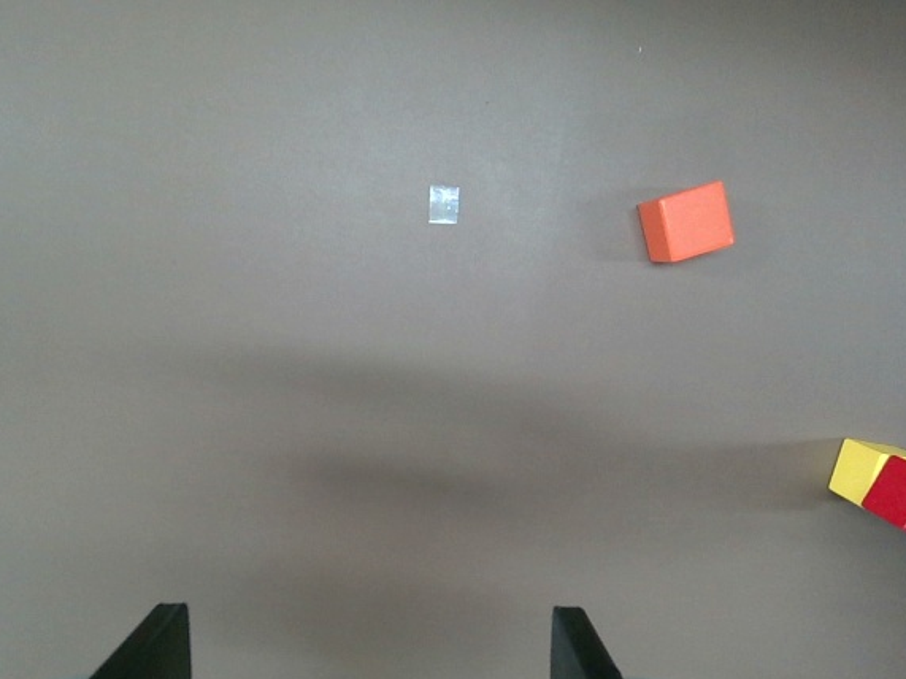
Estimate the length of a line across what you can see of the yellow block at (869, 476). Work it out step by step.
Physical size ≈ 5.3 cm
Edges: (860, 505), (880, 445)
Size in pixels = √((880 − 860)² + (505 − 445)²) = 63 px
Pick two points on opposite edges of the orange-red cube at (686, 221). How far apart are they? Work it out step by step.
Physical size ≈ 5.1 cm
Edges: (678, 192), (696, 256)
Size in pixels = √((696 − 678)² + (256 − 192)²) = 66 px
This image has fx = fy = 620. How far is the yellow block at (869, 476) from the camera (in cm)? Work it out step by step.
Distance from the camera = focal length × physical size ÷ size in pixels = 620 × 5.3 ÷ 63 = 52.2 cm
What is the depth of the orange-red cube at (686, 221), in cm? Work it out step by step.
Distance from the camera = focal length × physical size ÷ size in pixels = 620 × 5.1 ÷ 66 = 47.9 cm
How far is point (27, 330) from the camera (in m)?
0.545
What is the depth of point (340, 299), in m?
0.532
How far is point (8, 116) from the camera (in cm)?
50.7
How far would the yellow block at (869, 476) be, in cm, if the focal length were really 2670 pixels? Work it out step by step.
Distance from the camera = focal length × physical size ÷ size in pixels = 2670 × 5.3 ÷ 63 = 224.6 cm
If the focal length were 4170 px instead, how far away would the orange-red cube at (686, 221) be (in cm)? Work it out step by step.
Distance from the camera = focal length × physical size ÷ size in pixels = 4170 × 5.1 ÷ 66 = 322.2 cm
